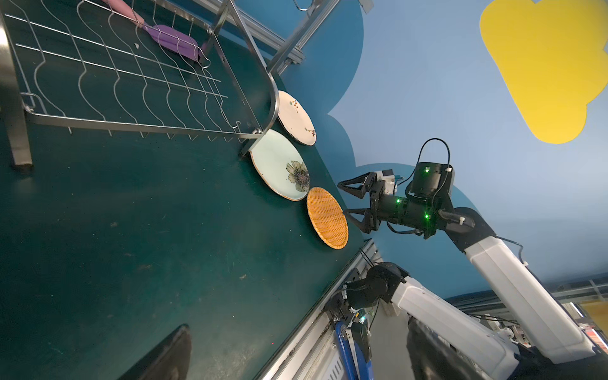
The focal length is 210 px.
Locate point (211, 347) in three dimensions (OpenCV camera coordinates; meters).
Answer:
(-0.118, 0.172, 0.285)

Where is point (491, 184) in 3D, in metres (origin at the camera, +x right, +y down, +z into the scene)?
(0.546, -0.069, 0.604)

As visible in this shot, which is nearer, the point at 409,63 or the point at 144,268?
the point at 144,268

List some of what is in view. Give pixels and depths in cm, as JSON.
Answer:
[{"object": "purple utensil", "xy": [171, 40], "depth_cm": 42.5}]

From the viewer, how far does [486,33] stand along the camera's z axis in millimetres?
538

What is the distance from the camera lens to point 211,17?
0.52 meters

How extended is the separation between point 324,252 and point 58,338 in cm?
45.6

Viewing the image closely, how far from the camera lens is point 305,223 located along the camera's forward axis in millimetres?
540

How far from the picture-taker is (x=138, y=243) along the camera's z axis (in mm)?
270

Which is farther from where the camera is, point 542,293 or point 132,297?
point 542,293

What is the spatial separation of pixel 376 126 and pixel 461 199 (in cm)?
33.9

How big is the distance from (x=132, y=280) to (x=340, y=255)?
0.47 meters

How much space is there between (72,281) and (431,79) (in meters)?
0.84

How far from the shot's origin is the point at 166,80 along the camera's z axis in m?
0.39

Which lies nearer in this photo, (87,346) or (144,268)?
(87,346)

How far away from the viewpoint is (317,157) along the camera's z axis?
2.463ft

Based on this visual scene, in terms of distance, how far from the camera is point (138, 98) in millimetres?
342

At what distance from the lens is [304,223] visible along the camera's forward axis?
1.755 ft
